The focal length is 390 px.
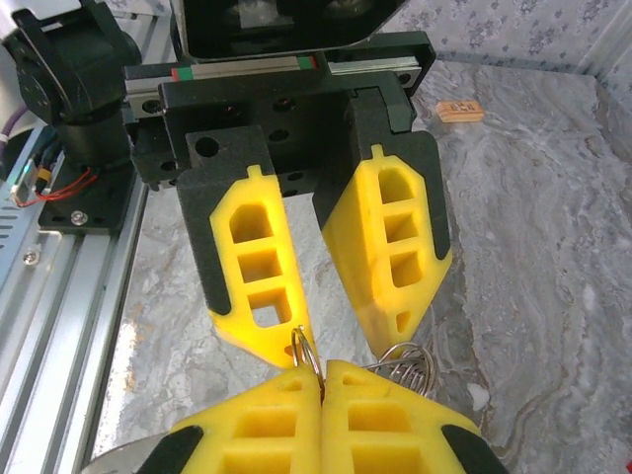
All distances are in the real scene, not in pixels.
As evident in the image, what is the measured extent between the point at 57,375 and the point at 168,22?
1.745 ft

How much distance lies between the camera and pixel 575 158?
0.53m

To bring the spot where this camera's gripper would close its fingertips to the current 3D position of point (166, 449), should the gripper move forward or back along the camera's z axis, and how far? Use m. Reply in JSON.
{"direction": "back", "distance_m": 0.035}

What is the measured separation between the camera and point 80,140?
346mm

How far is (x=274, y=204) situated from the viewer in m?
0.10

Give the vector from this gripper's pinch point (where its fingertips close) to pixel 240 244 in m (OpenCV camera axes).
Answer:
(-0.021, -0.034, 0.008)

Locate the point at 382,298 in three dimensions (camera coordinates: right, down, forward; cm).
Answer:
(1.9, 1.8, 11.4)

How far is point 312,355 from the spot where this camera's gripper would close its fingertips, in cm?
0.9

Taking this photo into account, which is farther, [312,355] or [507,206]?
[507,206]

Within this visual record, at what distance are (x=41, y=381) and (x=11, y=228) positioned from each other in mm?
151

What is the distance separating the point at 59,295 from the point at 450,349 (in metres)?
0.34

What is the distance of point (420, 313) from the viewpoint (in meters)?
0.12

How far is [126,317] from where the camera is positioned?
0.31 meters

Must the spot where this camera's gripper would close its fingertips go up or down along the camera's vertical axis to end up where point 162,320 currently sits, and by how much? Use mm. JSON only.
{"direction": "down", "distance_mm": 33}

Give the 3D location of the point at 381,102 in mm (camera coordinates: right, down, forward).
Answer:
(20, -41, 117)

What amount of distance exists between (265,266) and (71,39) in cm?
28.8

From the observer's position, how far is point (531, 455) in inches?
11.71

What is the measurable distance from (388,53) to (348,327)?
9.95 inches

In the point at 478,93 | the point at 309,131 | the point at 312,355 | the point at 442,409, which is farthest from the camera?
the point at 478,93

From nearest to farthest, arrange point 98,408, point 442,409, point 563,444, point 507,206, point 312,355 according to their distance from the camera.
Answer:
point 442,409, point 312,355, point 98,408, point 563,444, point 507,206

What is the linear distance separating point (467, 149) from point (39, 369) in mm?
510

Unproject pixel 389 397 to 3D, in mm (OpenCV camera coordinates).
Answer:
(14, 30, 73)

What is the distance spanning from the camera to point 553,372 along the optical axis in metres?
0.34

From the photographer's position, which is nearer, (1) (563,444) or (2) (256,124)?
(2) (256,124)

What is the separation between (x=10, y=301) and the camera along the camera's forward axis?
30.8 cm

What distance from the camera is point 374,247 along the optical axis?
0.372 feet

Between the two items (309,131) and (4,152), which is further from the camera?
(4,152)
